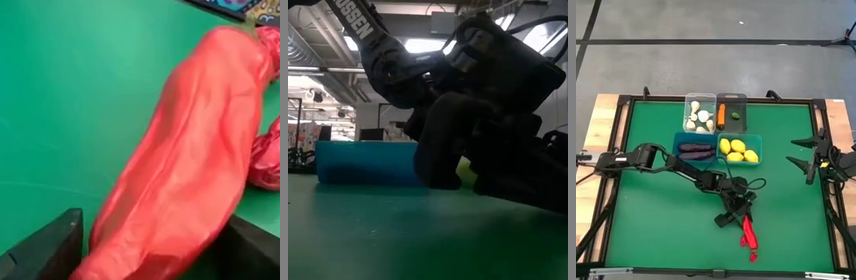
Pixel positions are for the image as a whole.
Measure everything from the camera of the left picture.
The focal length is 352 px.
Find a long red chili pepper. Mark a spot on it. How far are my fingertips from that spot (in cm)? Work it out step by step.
Where the fingertips would meet: at (151, 221), depth: about 11.0 cm
Long red chili pepper: at (186, 167), depth: about 8.9 cm
Ahead = object depth - fingertip depth = 8.9 - 11.0 = -2.1 cm
Right of the fingertips: about 0.7 cm
Down from the fingertips: about -1.7 cm
Distance = sqrt(ahead^2 + right^2 + down^2) = sqrt((-2.1)^2 + 0.7^2 + (-1.7)^2) = 2.8 cm
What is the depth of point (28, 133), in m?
0.140
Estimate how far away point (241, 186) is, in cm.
8.9
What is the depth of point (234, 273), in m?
0.088
